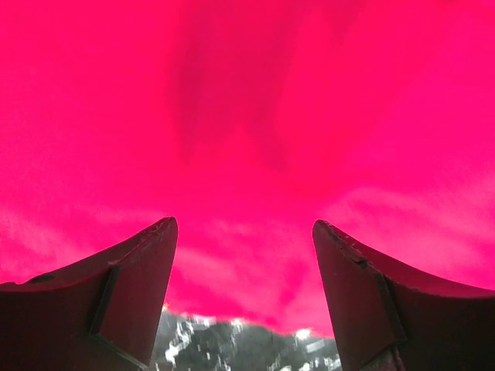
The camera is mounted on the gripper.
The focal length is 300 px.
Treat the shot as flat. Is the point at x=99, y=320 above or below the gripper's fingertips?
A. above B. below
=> B.
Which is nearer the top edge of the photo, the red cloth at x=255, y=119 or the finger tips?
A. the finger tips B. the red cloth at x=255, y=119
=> B.
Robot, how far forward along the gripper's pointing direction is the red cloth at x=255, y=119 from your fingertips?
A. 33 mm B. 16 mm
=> A.
